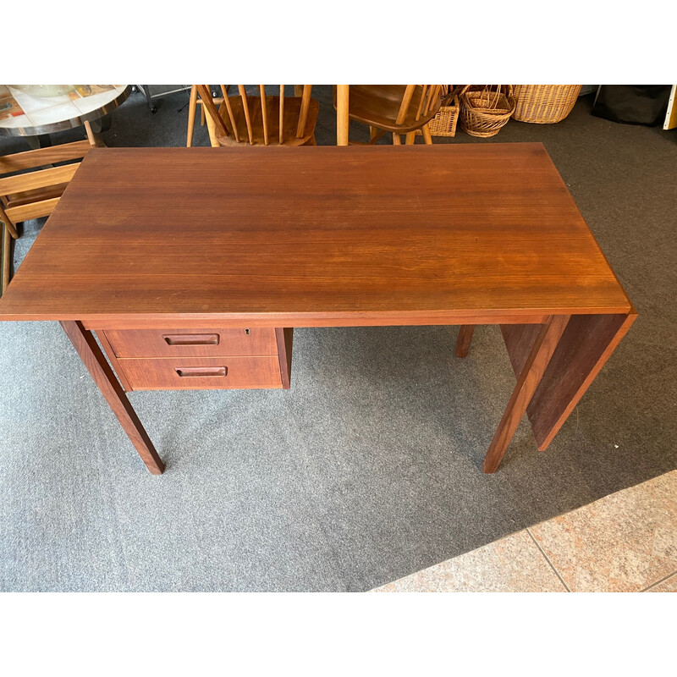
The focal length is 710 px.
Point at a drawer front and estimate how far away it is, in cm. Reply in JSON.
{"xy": [191, 343], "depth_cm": 159.8}
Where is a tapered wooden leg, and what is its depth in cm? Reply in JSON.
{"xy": [525, 388], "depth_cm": 166.8}
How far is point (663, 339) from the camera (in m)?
2.289
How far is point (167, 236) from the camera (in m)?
1.568
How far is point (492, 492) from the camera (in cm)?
192.0
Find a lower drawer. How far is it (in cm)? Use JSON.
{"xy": [200, 372], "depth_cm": 167.8}
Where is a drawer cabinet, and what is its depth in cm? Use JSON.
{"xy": [199, 358], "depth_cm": 163.7}
